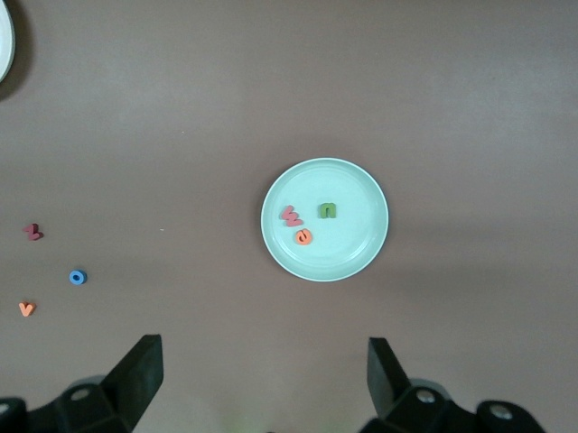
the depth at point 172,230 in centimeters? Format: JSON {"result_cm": 57.8}
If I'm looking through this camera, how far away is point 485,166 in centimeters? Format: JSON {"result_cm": 54.8}
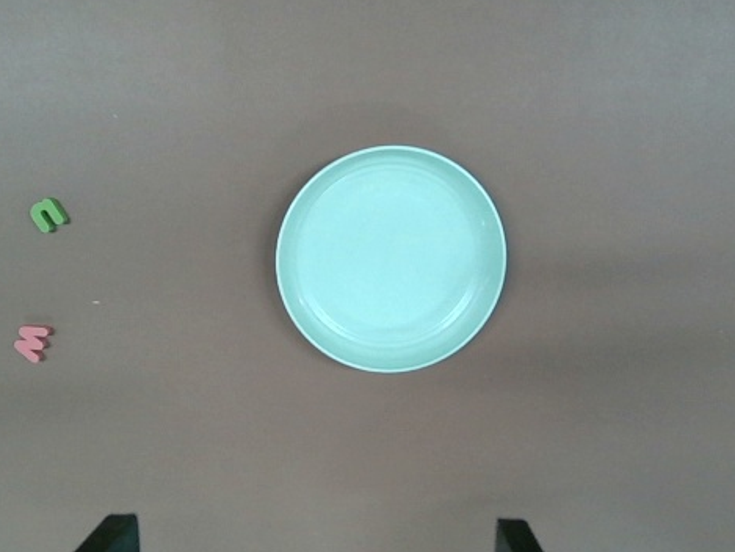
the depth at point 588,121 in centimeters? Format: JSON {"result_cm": 53.0}
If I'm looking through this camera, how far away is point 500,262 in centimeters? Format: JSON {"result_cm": 52.8}
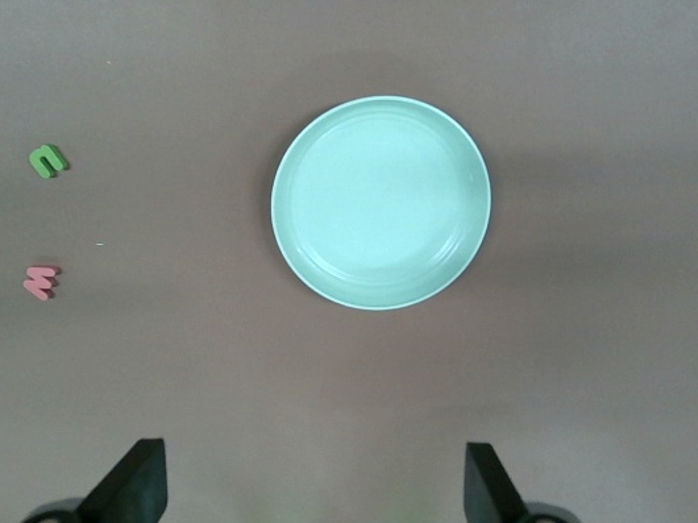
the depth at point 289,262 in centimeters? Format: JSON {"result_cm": 47.1}
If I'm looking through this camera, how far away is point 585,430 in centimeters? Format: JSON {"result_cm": 59.5}
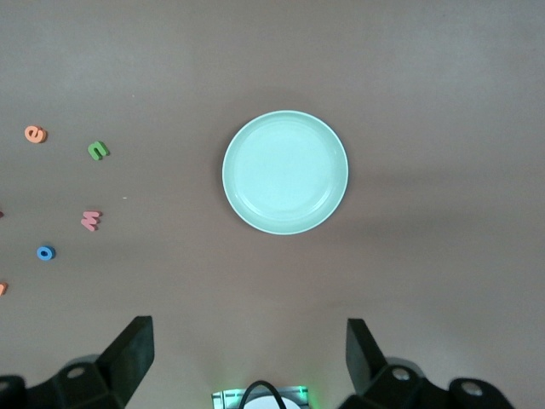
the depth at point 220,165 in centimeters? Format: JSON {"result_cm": 53.5}
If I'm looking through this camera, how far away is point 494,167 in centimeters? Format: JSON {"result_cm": 55.7}
